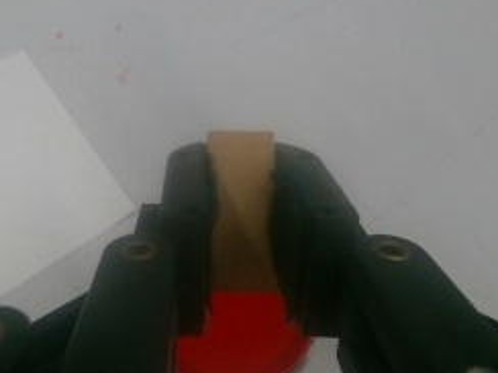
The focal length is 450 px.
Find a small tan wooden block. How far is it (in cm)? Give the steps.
Location: (241, 149)
Edge pixels: (241, 133), (244, 289)
Apparent size = sqrt((244 - 241)**2 + (289 - 133)**2) = 156 px
True size ~ 3.6 cm
Distance = focal length * true size / apparent size = 450 * 3.6 / 156 = 10.4 cm
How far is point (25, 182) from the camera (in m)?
0.203
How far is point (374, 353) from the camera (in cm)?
6.3
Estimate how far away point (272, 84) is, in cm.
24.5
